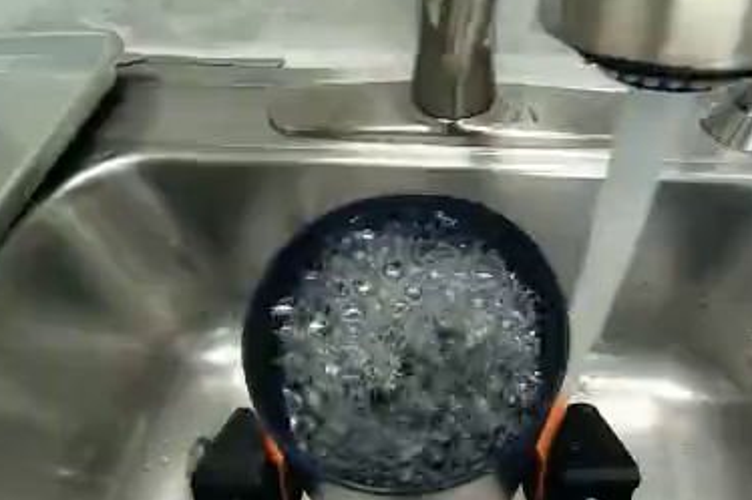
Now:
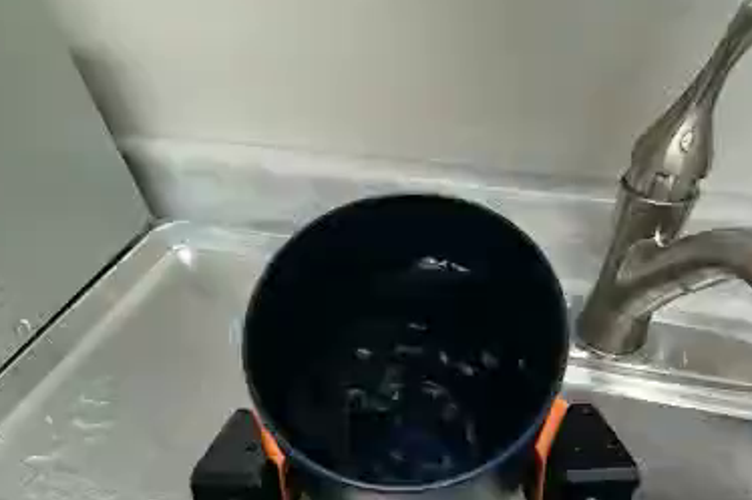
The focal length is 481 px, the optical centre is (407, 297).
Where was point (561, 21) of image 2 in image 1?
out of view
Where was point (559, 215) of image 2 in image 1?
out of view
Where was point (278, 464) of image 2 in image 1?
on the gripper
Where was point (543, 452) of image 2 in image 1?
on the gripper
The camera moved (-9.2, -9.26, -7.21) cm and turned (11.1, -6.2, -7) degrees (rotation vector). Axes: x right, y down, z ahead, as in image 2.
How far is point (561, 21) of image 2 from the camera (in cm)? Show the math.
Same point in image 1: out of view, so can't triangulate
Depth by eye ≈ 35.2 cm
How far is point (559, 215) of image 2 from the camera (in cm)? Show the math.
Same point in image 1: out of view, so can't triangulate
Depth by eye ≈ 43.6 cm
